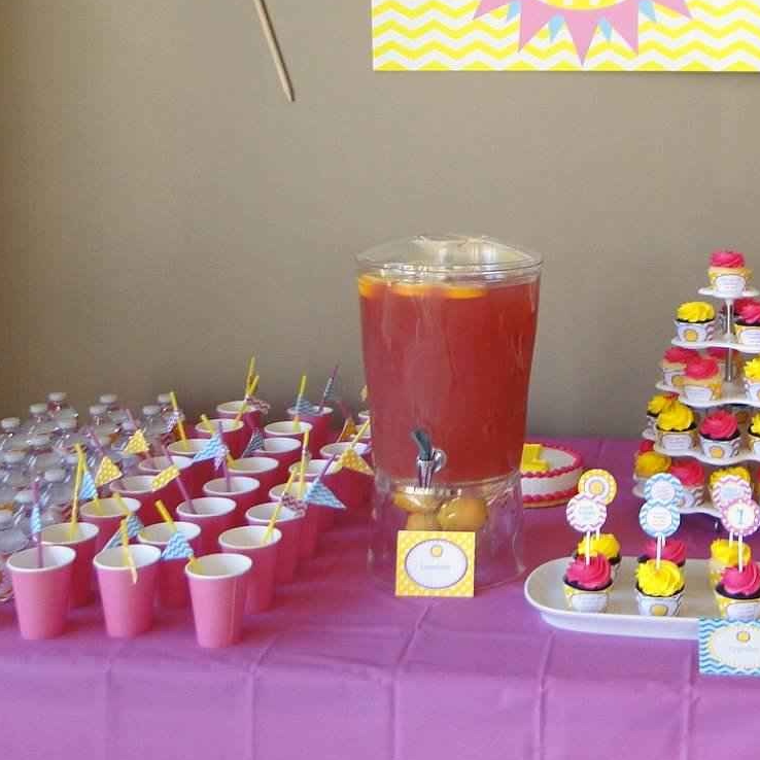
depth of the white rectangular platter at pixel <704, 606> - 1.56 metres
the clear plastic dispenser lid distance from viewpoint - 1.85 metres
depth of the cupcake tower stand - 1.78 metres
range to the surface at <507, 327> - 1.64 metres
the surface at <580, 217> range from camera - 2.16 metres
distance camera to the surface at <532, 181> - 2.16 metres
the surface at <19, 278> observed depth - 2.23 metres
